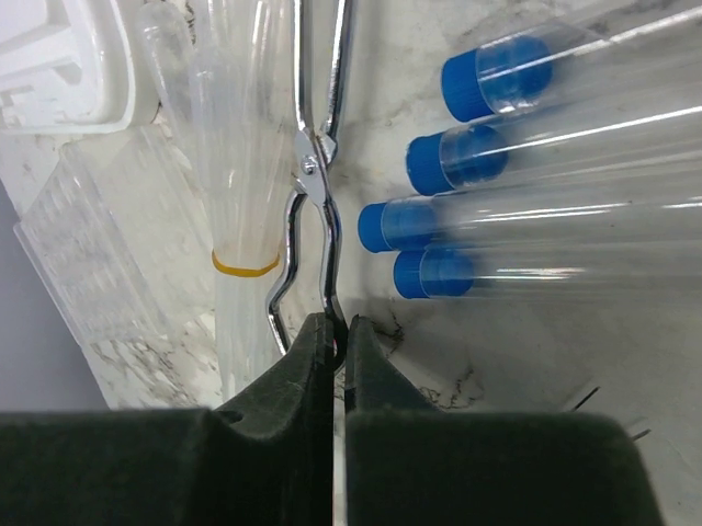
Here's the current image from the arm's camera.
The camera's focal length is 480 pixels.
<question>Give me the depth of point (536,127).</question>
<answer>3.6 in, roughly.</answer>
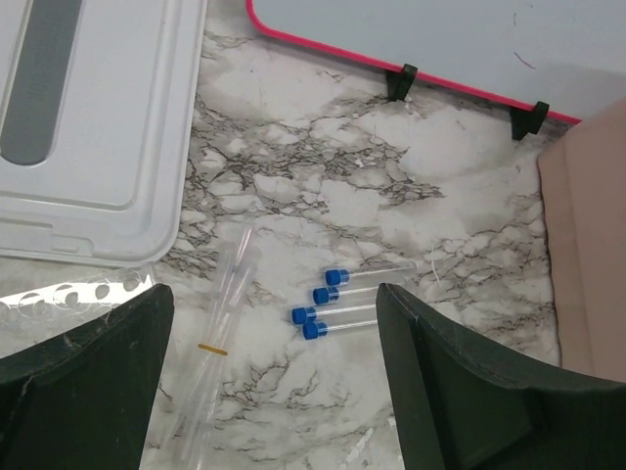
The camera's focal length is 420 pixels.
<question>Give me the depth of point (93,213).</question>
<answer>11.4 in, roughly.</answer>
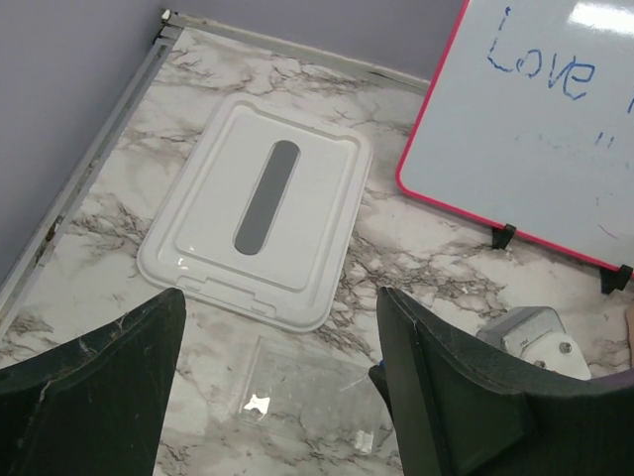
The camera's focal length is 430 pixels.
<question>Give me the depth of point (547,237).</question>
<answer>21.1 in, roughly.</answer>
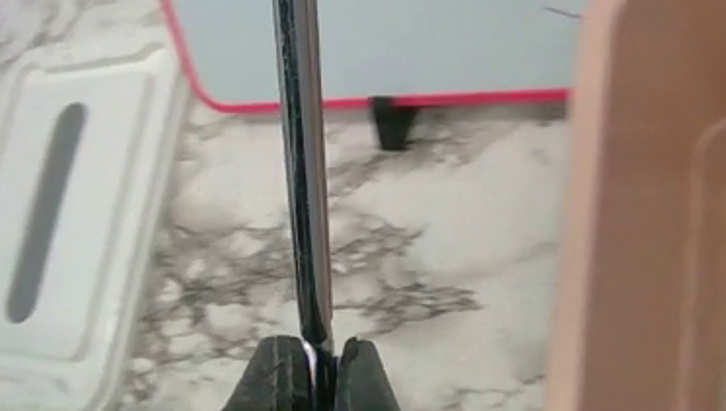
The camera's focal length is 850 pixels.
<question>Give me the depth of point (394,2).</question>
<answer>17.2 in, roughly.</answer>
